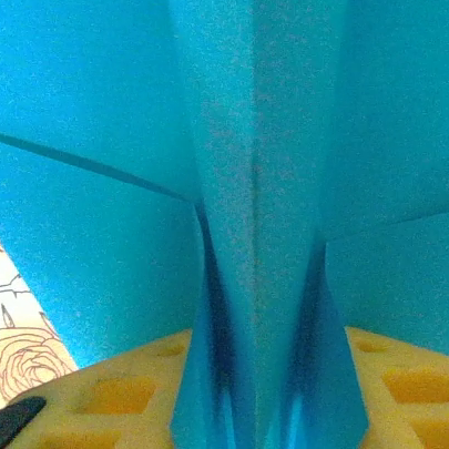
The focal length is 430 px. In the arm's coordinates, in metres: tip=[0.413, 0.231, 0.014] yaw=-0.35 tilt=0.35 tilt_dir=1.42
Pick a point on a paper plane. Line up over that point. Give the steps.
Paper plane: pixel (263, 116)
Spot straight below the gripper: (271, 347)
Gap right in the image: about 0.001 m
Gap up in the image: about 0.048 m
Image right, in the arm's axes = (cos(yaw), sin(yaw)) = (cos(-0.35), sin(-0.35)) = (0.939, -0.343)
Image up, in the arm's axes = (-sin(yaw), cos(yaw)) = (0.343, 0.939)
Move = gap right * image right + gap up * image up = 0.001 * (0.939, -0.343) + 0.048 * (0.343, 0.939) = (0.017, 0.045) m
Goal = tip + move = (0.413, 0.231) + (0.017, 0.045) = (0.430, 0.276) m
Distance to move = sqrt(0.017^2 + 0.045^2) = 0.048 m
Lined up to begin with (within 0.02 m)? 0.048 >= 0.02, so no
